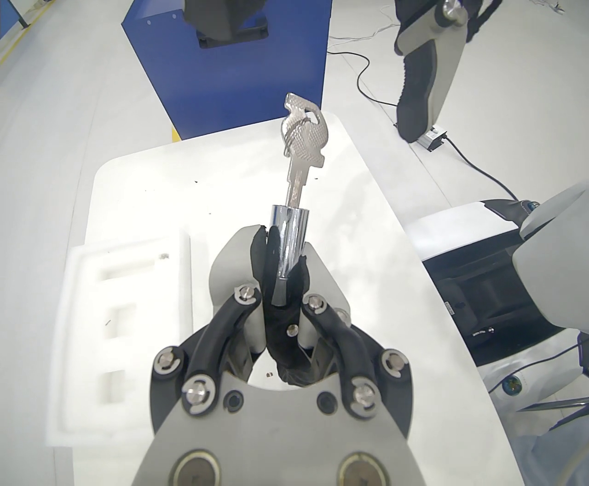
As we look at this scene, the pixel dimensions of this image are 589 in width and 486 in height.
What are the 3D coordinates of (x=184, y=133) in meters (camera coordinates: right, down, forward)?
(-0.269, -0.314, 0.596)

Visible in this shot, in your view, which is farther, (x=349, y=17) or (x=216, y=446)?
(x=349, y=17)

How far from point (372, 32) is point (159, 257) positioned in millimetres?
2679

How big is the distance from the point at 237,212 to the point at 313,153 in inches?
13.58

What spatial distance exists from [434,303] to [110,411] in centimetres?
49.2

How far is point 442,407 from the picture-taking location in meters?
0.282

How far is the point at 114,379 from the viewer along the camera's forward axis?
11.49 inches

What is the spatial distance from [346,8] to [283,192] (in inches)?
117.03

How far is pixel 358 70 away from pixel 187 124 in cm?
172.7

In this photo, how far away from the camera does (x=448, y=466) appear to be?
0.828 feet

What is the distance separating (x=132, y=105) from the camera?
1.580 m

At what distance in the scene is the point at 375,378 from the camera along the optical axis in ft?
0.224

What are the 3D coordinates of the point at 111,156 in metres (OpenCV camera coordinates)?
(-1.108, -0.589, 1.376)

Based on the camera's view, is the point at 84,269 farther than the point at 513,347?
No

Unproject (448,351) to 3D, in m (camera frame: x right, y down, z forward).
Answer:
(0.244, 0.153, 0.310)

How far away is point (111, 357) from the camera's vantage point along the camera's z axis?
304 mm

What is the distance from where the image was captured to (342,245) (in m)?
0.391

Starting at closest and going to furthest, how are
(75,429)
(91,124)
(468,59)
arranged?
1. (75,429)
2. (91,124)
3. (468,59)

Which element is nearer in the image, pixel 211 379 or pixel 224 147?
pixel 211 379

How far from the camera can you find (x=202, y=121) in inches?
22.55

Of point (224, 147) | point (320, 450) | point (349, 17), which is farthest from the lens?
point (349, 17)

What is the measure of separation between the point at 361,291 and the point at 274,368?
180 millimetres

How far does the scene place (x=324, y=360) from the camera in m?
0.077
